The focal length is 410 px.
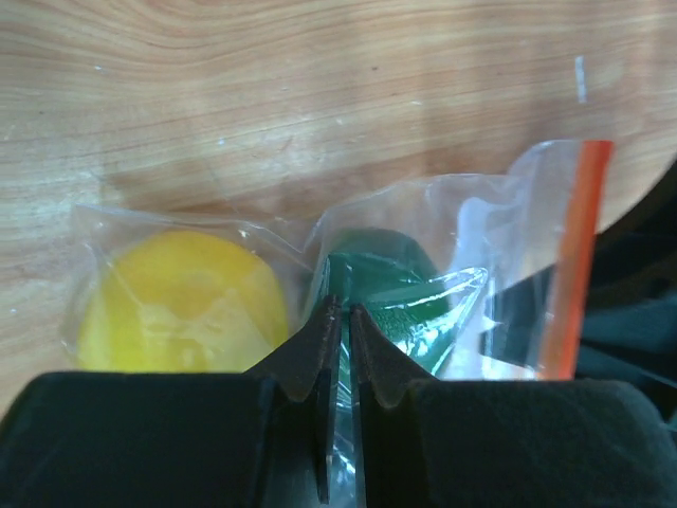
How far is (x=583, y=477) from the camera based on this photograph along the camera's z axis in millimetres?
30

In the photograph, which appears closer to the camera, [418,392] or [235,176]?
[418,392]

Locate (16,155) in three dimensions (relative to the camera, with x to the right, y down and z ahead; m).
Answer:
(-0.119, -0.037, 0.148)

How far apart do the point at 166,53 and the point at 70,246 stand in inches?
3.33

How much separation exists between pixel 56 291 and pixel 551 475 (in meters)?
0.191

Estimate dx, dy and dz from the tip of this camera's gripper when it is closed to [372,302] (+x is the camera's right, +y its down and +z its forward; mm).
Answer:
(13, 0, 26)

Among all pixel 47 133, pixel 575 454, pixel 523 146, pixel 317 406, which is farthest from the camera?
pixel 523 146

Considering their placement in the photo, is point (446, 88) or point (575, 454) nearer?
point (575, 454)

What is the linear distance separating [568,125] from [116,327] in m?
0.261

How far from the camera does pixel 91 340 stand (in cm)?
17.5

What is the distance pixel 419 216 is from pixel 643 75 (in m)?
0.172

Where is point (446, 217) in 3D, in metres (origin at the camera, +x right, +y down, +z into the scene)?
(0.056, -0.022, 0.226)

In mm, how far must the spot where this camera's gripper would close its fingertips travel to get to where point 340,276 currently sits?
28

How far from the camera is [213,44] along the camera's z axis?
161 millimetres

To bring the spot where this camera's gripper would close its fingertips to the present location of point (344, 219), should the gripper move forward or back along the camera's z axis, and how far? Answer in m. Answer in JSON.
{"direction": "forward", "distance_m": 0.055}

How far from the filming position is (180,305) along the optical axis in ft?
0.586

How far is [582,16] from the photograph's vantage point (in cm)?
22.0

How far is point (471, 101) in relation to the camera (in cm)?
21.1

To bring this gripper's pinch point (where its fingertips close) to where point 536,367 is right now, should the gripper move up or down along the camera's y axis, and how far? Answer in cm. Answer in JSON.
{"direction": "down", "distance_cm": 3.1}

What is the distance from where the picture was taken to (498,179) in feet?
0.760

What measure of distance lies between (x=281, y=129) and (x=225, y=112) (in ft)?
0.080

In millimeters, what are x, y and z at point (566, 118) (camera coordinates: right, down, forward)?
(129, -81, 238)

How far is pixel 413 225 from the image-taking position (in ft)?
0.725

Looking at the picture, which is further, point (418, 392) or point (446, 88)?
point (446, 88)

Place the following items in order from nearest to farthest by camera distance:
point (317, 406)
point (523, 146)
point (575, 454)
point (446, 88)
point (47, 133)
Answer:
point (575, 454) < point (317, 406) < point (47, 133) < point (446, 88) < point (523, 146)

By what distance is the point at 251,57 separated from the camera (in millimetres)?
167

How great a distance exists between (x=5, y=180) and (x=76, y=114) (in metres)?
0.035
